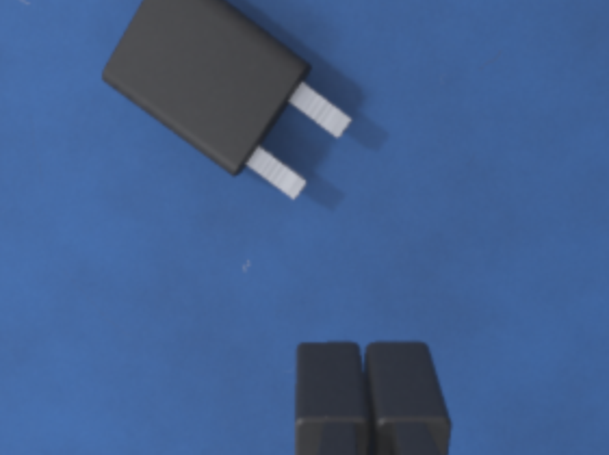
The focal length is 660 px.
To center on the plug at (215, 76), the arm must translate left.
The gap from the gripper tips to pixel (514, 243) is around 10 centimetres.
